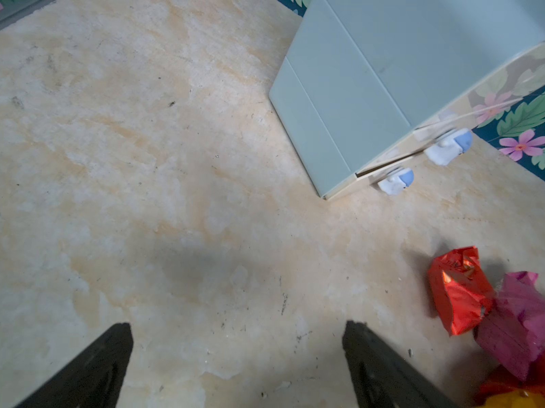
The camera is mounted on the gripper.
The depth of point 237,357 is 16.7 cm.
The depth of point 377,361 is 8.2 cm.
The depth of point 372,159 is 18.3 cm.
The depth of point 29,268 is 13.7 cm.
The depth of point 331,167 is 21.8 cm.
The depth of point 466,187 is 35.1 cm.
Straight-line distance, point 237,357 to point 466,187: 36.6 cm.
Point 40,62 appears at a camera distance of 19.0 cm.
